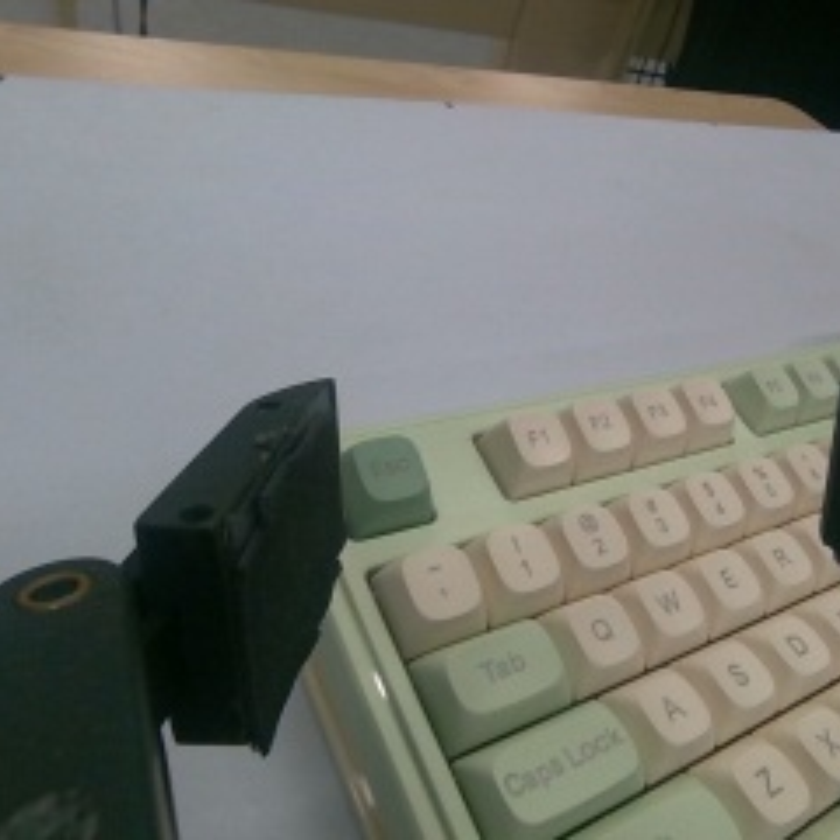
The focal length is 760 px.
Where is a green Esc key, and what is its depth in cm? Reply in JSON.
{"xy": [386, 481], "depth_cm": 15.3}
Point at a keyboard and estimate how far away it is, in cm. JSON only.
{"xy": [603, 670], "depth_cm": 14.5}
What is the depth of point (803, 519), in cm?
19.3
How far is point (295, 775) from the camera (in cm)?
14.5
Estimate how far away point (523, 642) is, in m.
0.141
